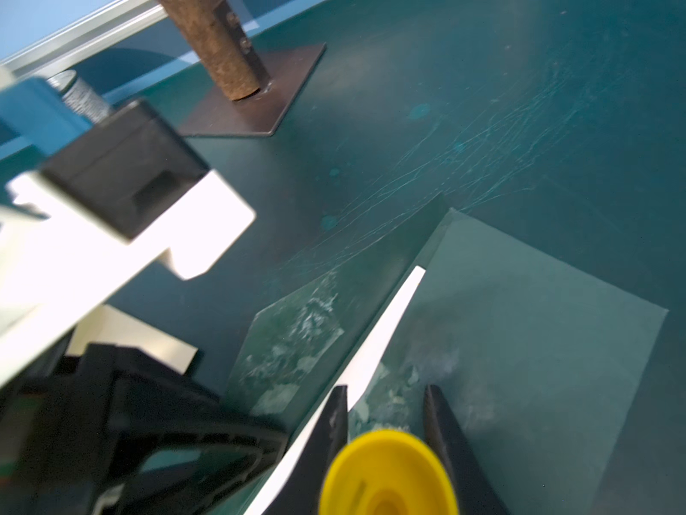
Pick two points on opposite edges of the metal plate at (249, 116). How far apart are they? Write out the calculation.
True span ~ 16.0 cm
Edges: (205, 136), (318, 59)
Span in the image = sqrt((318 - 205)**2 + (136 - 59)**2) = 137 px
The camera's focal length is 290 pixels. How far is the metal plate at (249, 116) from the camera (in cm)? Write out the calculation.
Depth = focal length * true span / span in the image = 290 * 16.0 / 137 = 33.9 cm
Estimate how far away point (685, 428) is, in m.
0.118
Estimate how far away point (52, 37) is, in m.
0.410
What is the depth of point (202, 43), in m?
0.289
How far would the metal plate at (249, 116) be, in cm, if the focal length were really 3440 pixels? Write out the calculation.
Depth = focal length * true span / span in the image = 3440 * 16.0 / 137 = 401.8 cm
